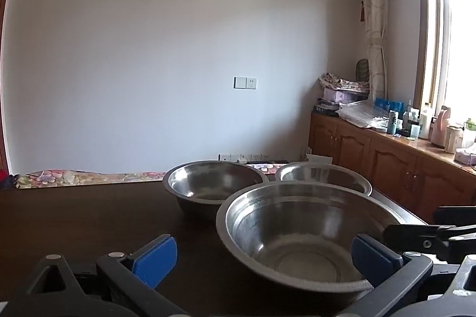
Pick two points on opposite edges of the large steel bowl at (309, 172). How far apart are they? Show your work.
Real span: about 12.8 cm
Edge pixels: (280, 168), (370, 183)
Span in pixels = sqrt((370 - 280)^2 + (183 - 168)^2) = 91 px
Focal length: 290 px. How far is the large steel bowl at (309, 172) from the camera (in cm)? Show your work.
Distance from the camera = focal length * real span / span in pixels = 290 * 12.8 / 91 = 40.8 cm
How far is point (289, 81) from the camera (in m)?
2.073
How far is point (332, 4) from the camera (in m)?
1.957
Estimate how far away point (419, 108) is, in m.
1.632
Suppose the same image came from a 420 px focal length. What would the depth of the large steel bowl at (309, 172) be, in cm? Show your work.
Distance from the camera = focal length * real span / span in pixels = 420 * 12.8 / 91 = 59.1 cm
